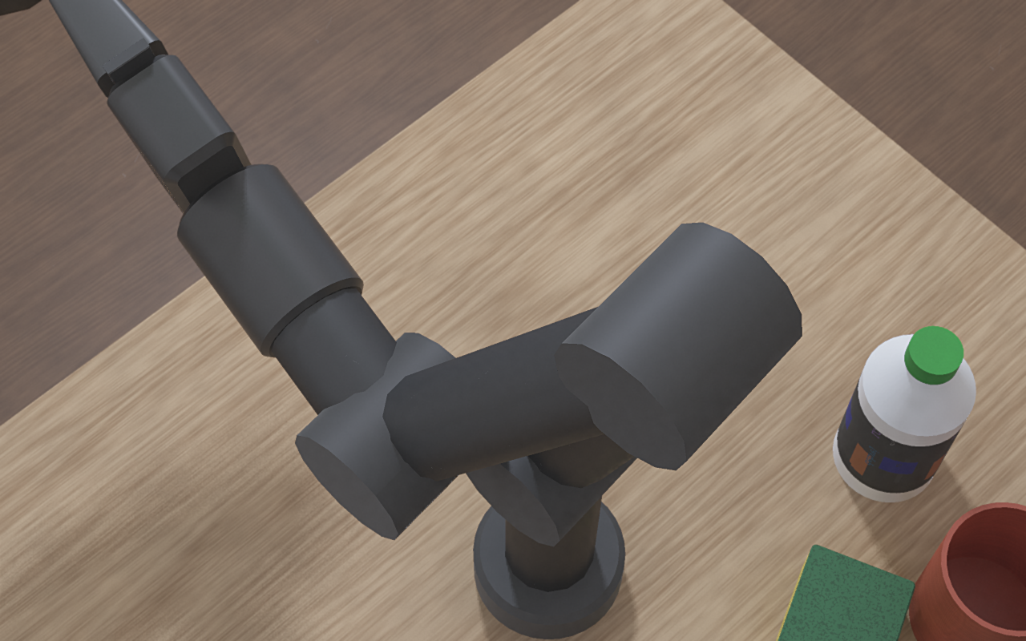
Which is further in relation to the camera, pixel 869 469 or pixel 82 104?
pixel 82 104

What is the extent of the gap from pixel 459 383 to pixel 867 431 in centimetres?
33.4

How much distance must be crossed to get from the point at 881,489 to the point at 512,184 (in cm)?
31.8

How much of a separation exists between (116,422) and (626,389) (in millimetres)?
509

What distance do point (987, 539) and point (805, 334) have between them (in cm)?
18.0

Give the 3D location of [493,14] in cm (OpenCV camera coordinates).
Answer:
(-2.4, -37.7, 210.9)

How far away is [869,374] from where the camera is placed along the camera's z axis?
97.3 cm

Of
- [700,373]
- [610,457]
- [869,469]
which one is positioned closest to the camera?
[700,373]

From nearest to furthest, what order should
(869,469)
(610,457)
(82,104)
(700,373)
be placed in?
(700,373)
(610,457)
(869,469)
(82,104)

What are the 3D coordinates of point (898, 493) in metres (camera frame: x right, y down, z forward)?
(0.233, 0.105, 1.035)

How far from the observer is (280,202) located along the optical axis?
2.708 ft

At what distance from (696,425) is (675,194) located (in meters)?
0.517

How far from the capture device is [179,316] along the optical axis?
1.104 metres

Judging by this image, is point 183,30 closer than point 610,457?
No

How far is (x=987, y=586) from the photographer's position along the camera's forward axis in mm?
1018

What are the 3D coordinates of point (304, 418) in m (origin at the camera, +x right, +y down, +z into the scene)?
(-0.130, 0.061, 1.071)

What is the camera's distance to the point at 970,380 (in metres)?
0.968

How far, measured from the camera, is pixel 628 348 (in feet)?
2.114

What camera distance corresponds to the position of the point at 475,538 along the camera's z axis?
100.0 centimetres

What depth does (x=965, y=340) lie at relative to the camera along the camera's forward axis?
1100 mm

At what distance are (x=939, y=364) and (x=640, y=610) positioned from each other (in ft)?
0.756

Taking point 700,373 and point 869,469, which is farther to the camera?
point 869,469

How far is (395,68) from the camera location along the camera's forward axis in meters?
2.070
